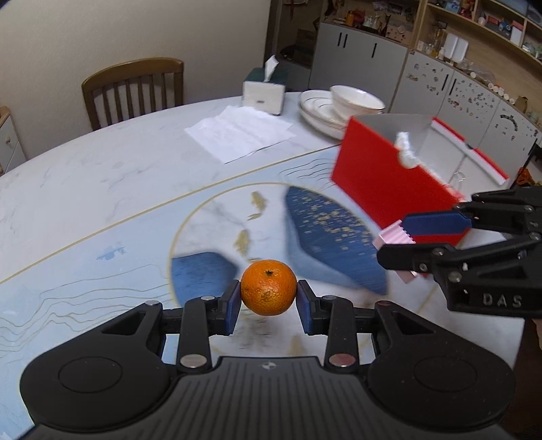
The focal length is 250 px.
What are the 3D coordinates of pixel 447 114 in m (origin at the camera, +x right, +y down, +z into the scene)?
(1.342, -0.832, 1.415)

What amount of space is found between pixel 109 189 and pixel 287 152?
29.2cm

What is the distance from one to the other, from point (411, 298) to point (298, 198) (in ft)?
0.64

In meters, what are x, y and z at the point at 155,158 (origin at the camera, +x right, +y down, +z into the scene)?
(-0.181, -0.108, 0.370)

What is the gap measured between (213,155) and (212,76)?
38.28 inches

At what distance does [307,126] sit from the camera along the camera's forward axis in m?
0.50

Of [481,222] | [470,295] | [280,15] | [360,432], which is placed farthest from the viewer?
[280,15]

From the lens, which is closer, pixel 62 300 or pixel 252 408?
pixel 252 408

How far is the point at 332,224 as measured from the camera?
0.32 meters

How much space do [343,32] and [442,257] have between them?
255.5 cm

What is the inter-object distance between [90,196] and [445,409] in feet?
1.34

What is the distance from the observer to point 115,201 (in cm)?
30.1

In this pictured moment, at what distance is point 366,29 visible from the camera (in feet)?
5.75

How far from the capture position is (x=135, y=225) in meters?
0.28

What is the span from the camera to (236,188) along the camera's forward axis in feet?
1.12

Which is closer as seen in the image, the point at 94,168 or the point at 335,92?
the point at 94,168

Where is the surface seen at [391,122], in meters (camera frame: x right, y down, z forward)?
(0.202, -0.171, 0.359)

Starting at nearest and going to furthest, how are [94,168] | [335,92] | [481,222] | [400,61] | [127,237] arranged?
1. [481,222]
2. [127,237]
3. [94,168]
4. [335,92]
5. [400,61]

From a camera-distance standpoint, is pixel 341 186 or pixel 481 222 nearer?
pixel 481 222

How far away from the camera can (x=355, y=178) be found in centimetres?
33.4

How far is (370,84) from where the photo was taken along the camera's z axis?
1.86 metres

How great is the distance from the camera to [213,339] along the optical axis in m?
0.20

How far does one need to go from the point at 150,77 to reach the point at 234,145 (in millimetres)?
824
